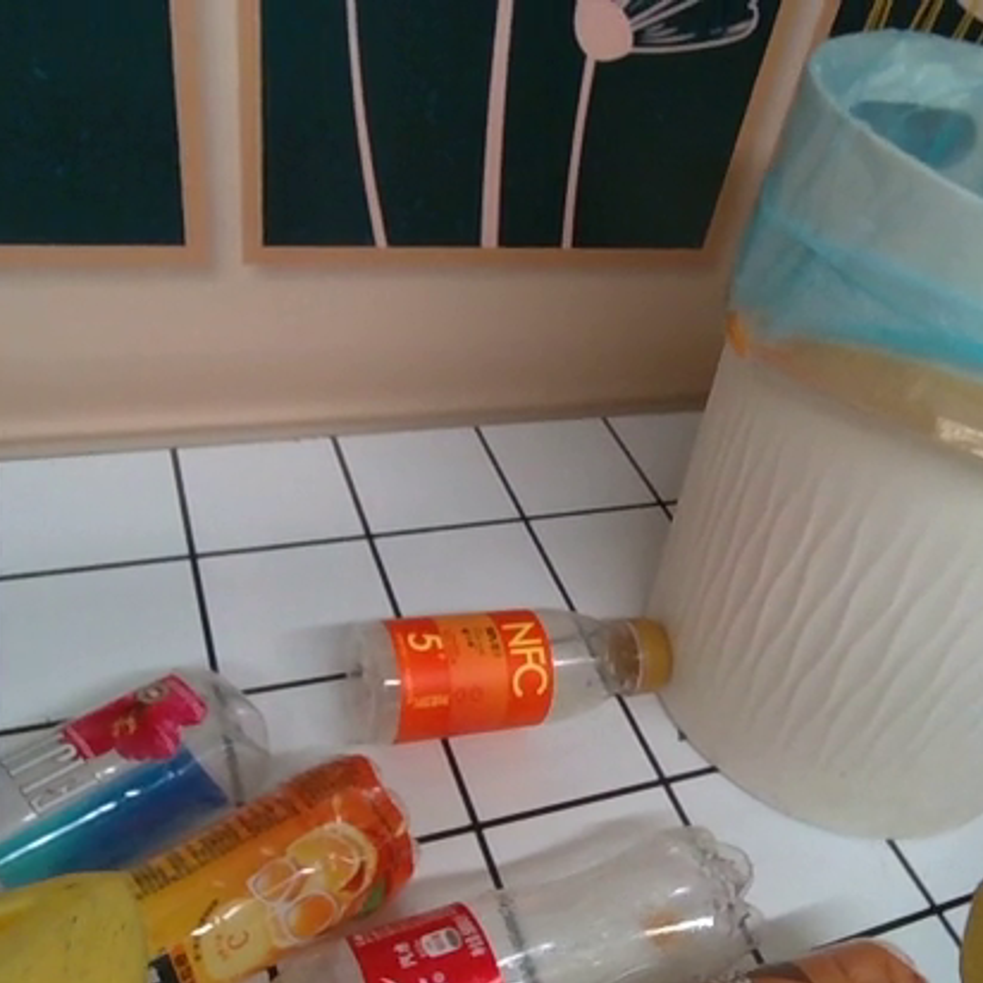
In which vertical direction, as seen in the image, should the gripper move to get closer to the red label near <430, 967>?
Down
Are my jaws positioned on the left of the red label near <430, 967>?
No
